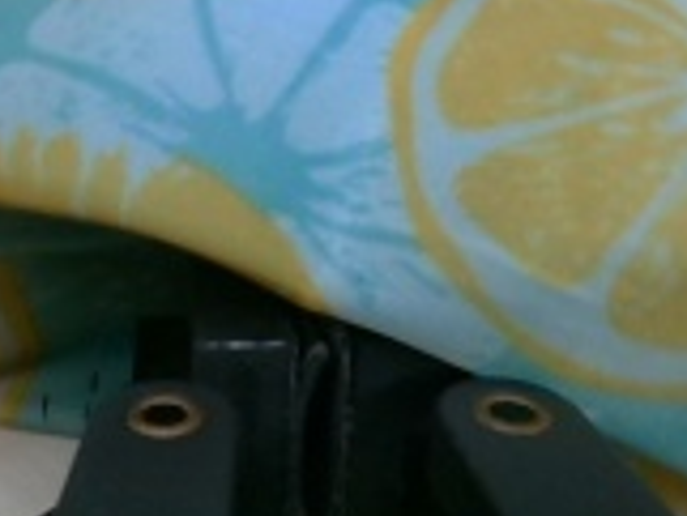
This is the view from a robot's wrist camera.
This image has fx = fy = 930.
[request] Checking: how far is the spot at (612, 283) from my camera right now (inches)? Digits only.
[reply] 3.2
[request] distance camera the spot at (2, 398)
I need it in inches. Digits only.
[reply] 3.7
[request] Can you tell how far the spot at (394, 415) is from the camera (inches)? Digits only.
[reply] 3.2
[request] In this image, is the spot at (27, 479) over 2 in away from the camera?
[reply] Yes.
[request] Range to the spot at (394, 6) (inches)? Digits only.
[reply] 3.4
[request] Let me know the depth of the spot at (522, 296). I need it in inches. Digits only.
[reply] 3.2
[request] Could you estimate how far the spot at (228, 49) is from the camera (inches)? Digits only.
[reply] 3.2
